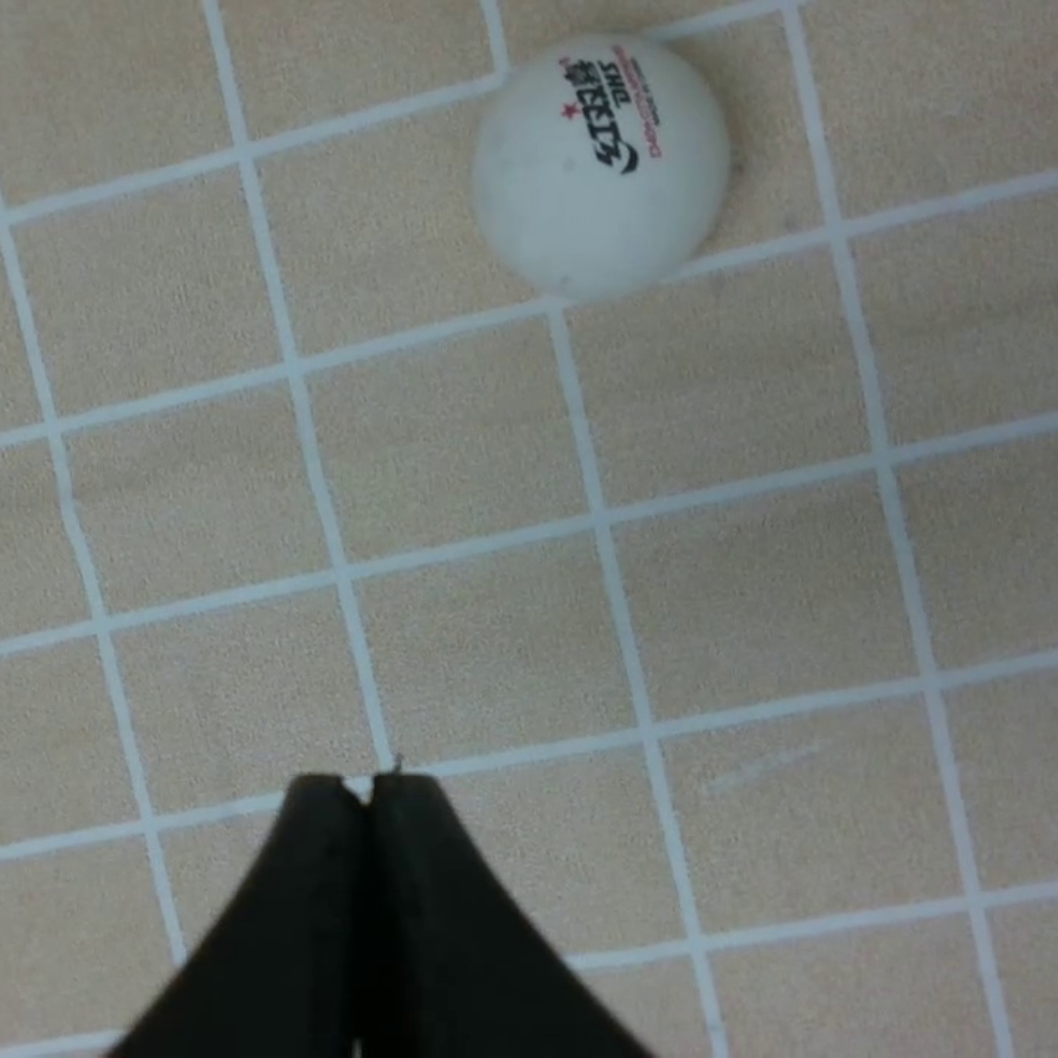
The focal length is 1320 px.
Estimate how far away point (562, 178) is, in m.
0.195
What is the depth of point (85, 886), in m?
0.256
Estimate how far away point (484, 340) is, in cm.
23.4
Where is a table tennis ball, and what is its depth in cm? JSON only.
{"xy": [601, 149], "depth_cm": 19.3}
